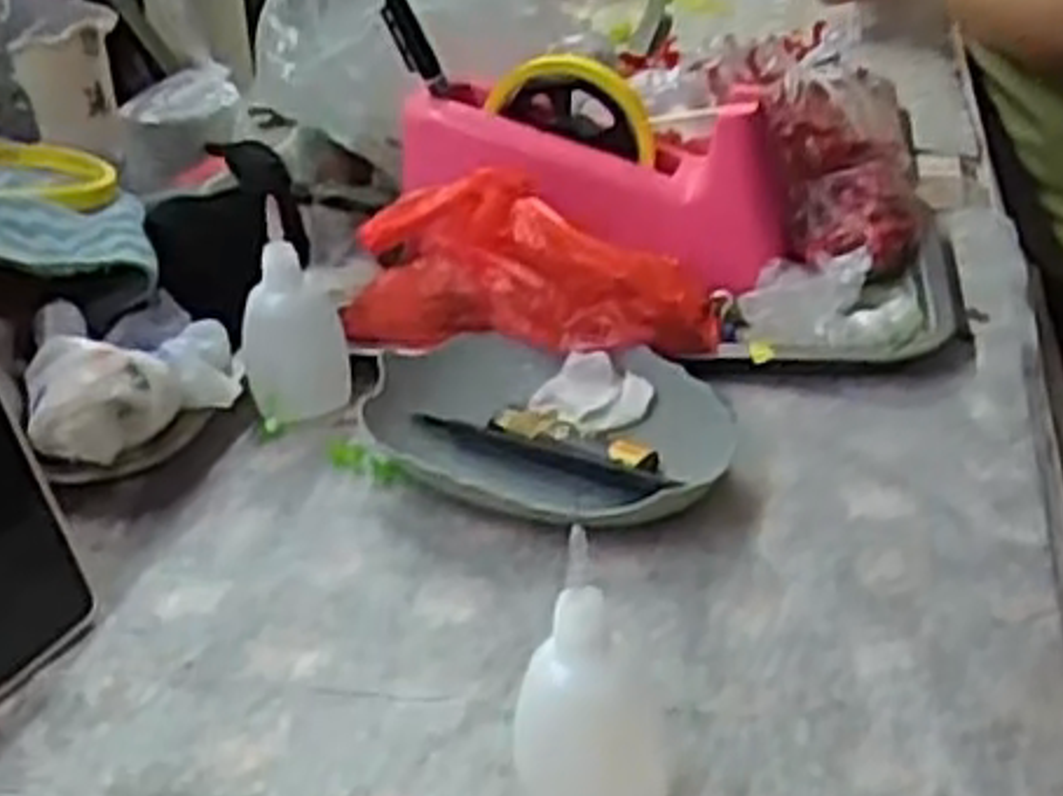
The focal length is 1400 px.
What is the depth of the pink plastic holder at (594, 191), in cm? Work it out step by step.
Opposite edges: (401, 186), (782, 198)
Actual span ≈ 19.3 cm
Span in the image = √((782 − 401)² + (198 − 186)²) = 381 px
Distance from the camera = focal length × actual span ÷ span in the image = 1400 × 19.3 ÷ 381 = 70.9 cm
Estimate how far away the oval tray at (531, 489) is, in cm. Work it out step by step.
Opposite edges: (358, 417), (736, 447)
Actual span ≈ 16.3 cm
Span in the image = √((736 − 358)² + (447 − 417)²) = 379 px
Distance from the camera = focal length × actual span ÷ span in the image = 1400 × 16.3 ÷ 379 = 60.2 cm
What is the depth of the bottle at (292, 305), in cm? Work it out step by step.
Opposite edges: (267, 197), (333, 414)
Actual span ≈ 10.4 cm
Span in the image = √((333 − 267)² + (414 − 197)²) = 227 px
Distance from the camera = focal length × actual span ÷ span in the image = 1400 × 10.4 ÷ 227 = 64.1 cm
